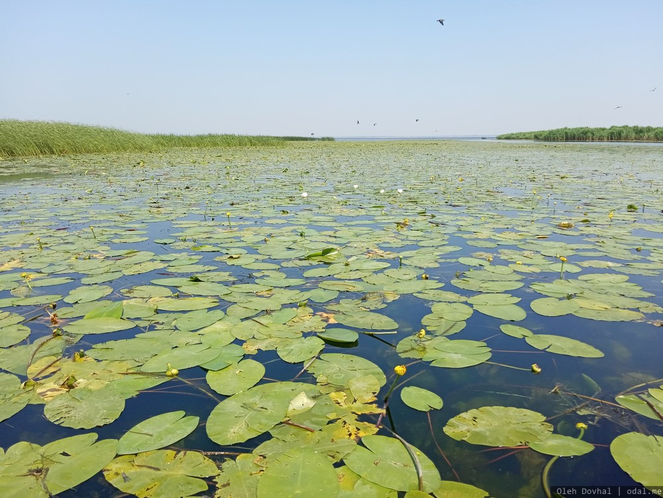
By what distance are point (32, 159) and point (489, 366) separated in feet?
52.0

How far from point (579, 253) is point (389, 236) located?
1.47 meters

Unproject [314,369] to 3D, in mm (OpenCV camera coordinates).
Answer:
(-67, 478, 1518)

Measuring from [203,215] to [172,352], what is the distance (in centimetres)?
304

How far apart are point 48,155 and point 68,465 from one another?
1741cm

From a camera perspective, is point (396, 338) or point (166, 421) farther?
point (396, 338)

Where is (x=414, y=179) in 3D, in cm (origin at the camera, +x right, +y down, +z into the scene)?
(167, -140, 773)

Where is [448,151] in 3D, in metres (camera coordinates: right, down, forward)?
(5.97, -4.95, 19.47)

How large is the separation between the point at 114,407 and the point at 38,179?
8.31 m

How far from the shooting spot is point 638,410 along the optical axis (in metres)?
1.26

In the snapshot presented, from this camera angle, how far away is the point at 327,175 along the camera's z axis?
857 centimetres

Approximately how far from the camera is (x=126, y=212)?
4602 millimetres

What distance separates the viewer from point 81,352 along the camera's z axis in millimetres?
1587

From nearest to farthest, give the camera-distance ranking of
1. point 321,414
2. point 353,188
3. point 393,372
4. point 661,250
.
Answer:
point 321,414, point 393,372, point 661,250, point 353,188

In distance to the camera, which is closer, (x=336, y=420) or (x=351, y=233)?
(x=336, y=420)

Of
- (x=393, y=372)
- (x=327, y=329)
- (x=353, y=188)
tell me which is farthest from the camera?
(x=353, y=188)

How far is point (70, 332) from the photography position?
5.91 ft

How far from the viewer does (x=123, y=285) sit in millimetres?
2400

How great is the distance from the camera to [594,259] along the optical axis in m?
2.73

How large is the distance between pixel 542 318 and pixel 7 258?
11.8 ft

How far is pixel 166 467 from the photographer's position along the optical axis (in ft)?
3.47

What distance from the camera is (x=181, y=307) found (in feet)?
6.76
